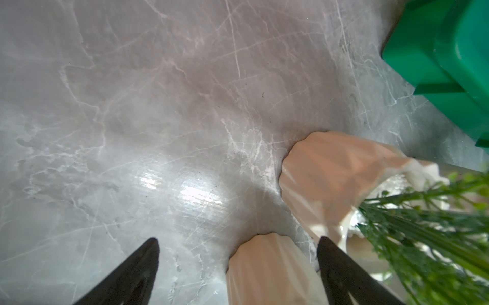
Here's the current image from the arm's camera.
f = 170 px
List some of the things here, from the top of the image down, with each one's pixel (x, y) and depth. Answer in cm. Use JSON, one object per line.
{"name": "beige ribbed vase", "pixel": [324, 176], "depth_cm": 12.0}
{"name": "beige ribbed vase", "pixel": [269, 269], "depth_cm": 15.3}

